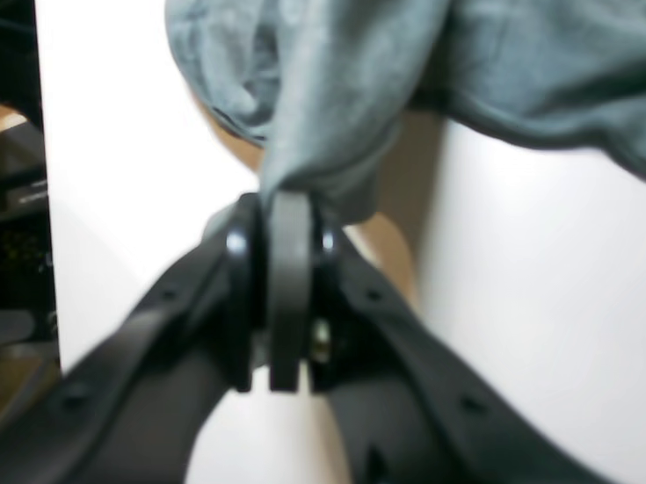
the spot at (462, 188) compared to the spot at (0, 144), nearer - The spot at (462, 188).
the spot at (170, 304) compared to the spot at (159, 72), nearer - The spot at (170, 304).
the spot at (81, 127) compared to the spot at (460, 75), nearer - The spot at (460, 75).
